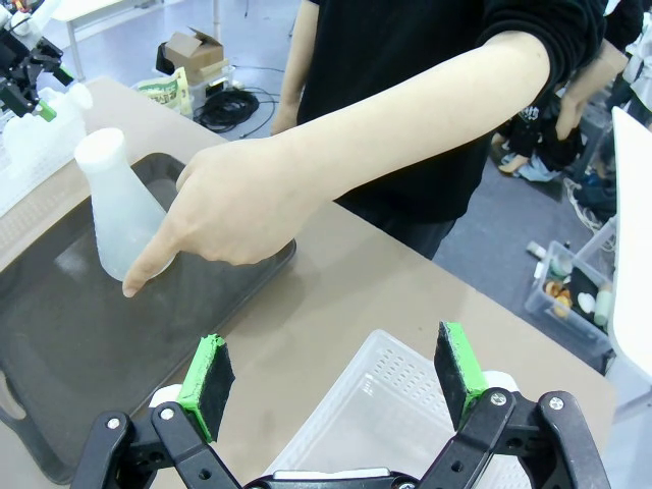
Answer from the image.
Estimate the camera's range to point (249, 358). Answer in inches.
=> Approximately 14.6 in
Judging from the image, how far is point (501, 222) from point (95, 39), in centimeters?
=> Approximately 394.8 cm
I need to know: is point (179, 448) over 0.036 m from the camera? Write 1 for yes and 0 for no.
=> 1
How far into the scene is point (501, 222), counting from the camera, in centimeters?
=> Approximately 177.6 cm
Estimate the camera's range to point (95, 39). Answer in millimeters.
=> Approximately 2764 mm
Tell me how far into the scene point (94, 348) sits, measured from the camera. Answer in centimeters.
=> Approximately 34.6 cm
